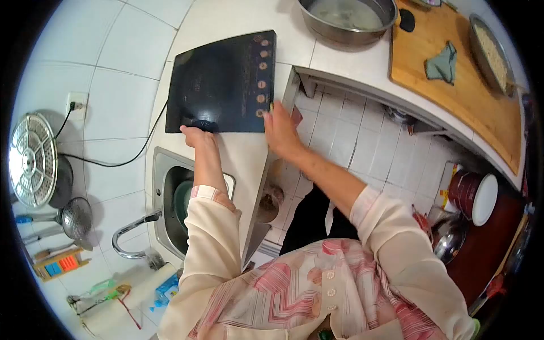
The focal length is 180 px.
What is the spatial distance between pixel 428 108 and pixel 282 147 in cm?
46.6

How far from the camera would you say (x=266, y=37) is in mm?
361

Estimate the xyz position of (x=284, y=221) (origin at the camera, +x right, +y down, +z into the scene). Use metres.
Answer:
(0.078, 0.471, 1.332)

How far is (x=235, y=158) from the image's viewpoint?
49.2cm

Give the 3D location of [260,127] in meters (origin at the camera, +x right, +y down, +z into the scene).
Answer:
(-0.034, -0.081, 0.400)

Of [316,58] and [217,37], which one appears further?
[217,37]

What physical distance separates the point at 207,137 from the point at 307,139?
898 mm

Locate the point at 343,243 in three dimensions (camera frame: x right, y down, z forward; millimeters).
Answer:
(132, 155, 289)

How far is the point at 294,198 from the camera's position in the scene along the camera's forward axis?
1.302 meters

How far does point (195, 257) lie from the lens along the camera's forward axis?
20.8 cm

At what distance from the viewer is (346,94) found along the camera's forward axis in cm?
106.4

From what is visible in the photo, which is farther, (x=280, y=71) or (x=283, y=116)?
(x=280, y=71)

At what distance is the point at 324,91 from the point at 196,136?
39.27 inches

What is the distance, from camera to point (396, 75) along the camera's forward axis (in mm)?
320

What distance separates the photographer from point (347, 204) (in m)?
0.269

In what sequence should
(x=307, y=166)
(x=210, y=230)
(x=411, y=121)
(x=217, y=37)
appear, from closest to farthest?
(x=210, y=230) < (x=307, y=166) < (x=217, y=37) < (x=411, y=121)

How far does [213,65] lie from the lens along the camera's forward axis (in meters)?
0.410

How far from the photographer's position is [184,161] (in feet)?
1.780

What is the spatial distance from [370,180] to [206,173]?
1160 millimetres

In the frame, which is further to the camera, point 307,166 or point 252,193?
point 252,193

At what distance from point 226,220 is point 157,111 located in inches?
23.76

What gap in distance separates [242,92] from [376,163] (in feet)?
3.509

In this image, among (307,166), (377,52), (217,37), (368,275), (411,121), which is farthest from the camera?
(411,121)
